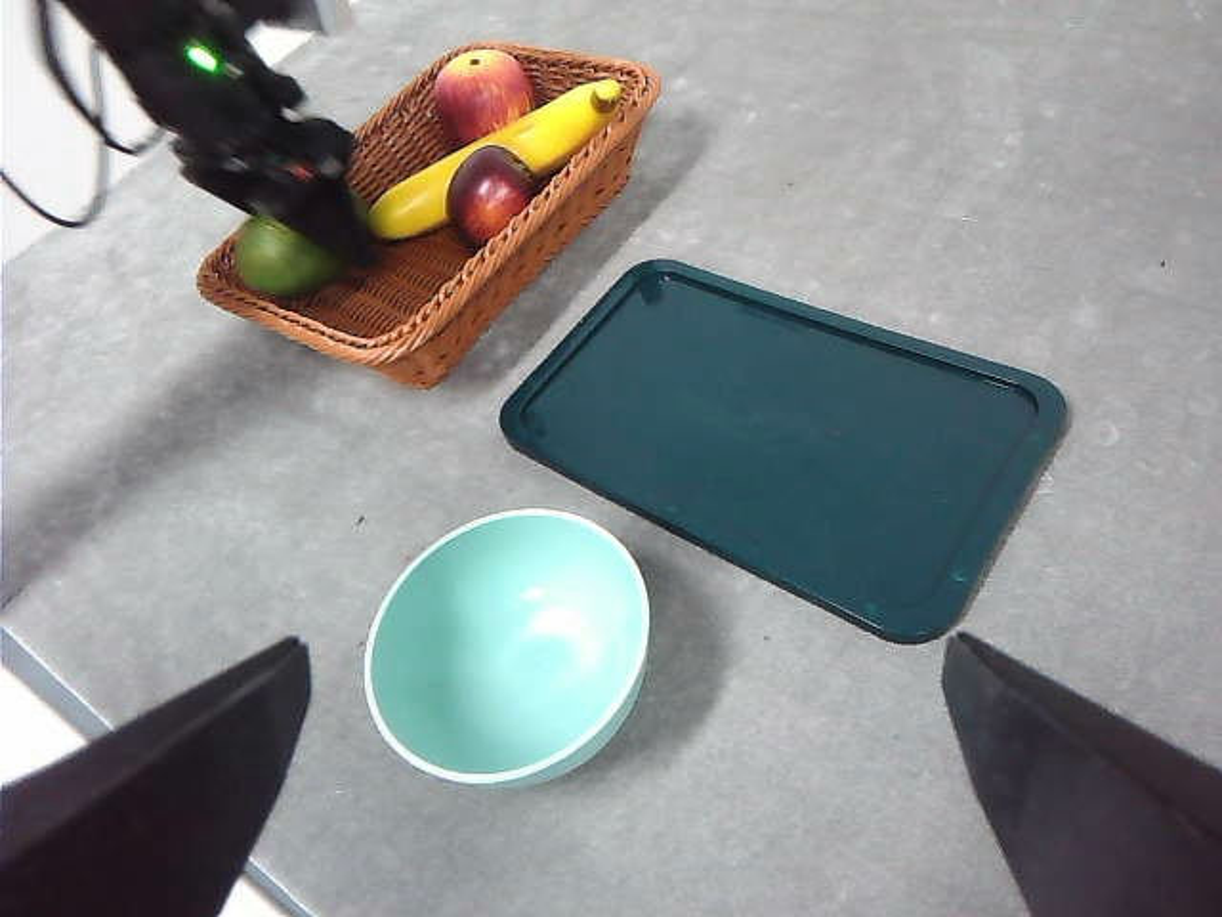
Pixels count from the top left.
Comparing how far the dark red-purple fruit seen at (493, 190) and the dark flat tray seen at (785, 438) are from the camera, the nearer is the dark flat tray.
Width-wise, the red apple seen at (482, 88) comes in at 6 cm.
